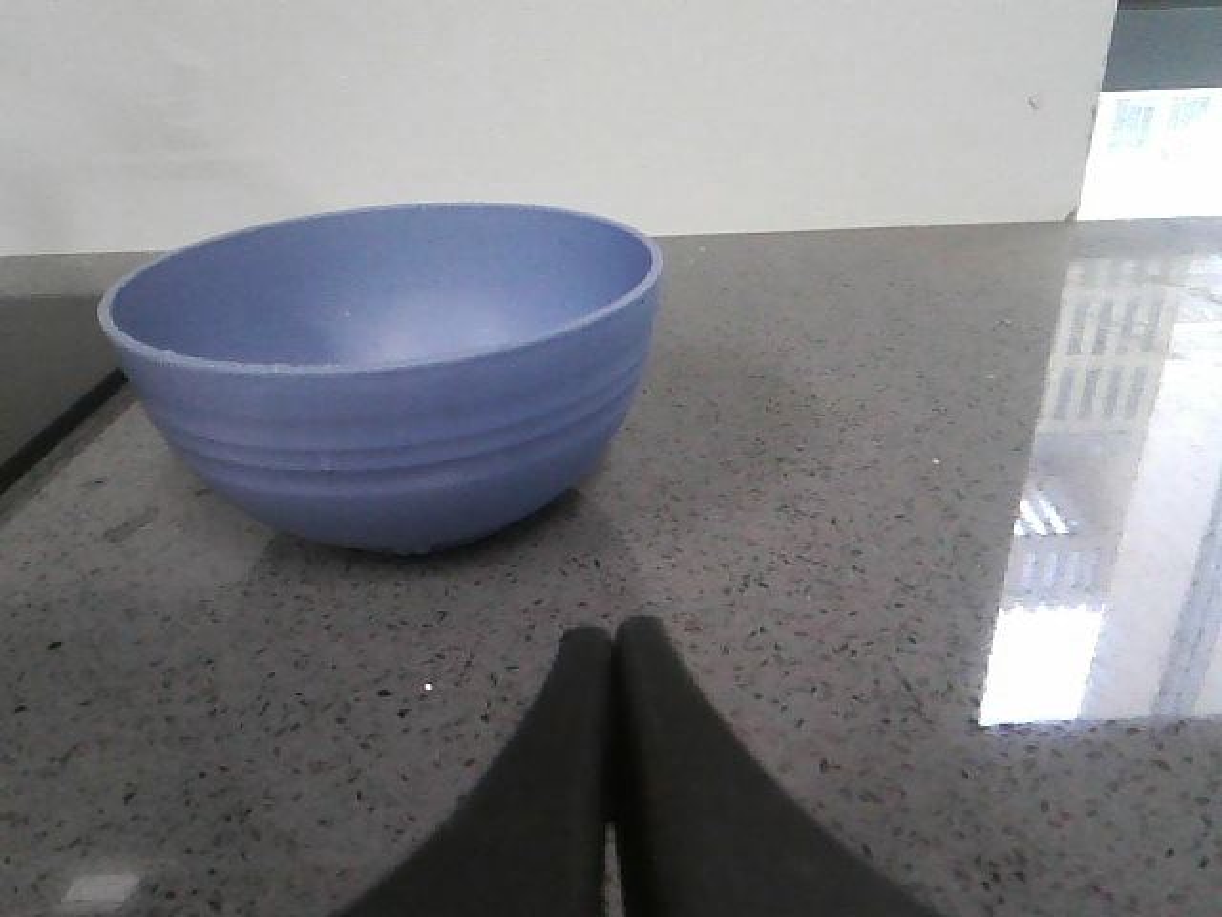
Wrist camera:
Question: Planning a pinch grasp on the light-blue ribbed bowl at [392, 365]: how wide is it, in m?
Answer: Around 0.121 m, I'd say.

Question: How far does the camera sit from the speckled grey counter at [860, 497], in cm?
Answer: The depth is 28.5 cm.

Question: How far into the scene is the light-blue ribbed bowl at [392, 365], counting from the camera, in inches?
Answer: It's about 7.8 in away.

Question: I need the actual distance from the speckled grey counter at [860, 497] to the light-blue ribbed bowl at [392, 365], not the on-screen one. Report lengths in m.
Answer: Best guess: 0.154 m.

